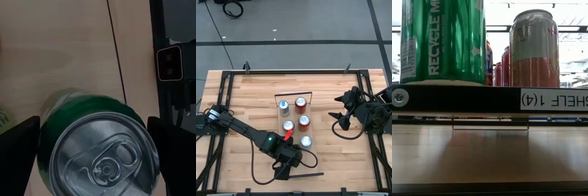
- If I want the fingers aimed exactly at the green can @ (99, 156), how do I shift them without going forward? Answer in a sentence.
- To point right at the green can @ (99, 156), I need to shift 1 millimetre right and 3 millimetres down.
